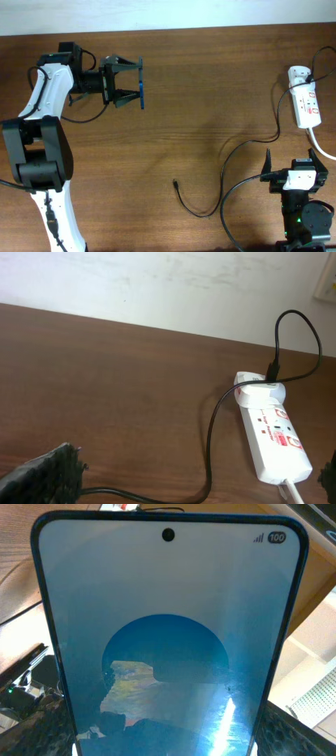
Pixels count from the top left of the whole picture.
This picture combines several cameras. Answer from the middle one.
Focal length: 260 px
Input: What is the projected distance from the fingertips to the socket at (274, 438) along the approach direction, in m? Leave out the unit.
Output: 0.189
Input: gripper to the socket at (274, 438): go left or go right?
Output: right
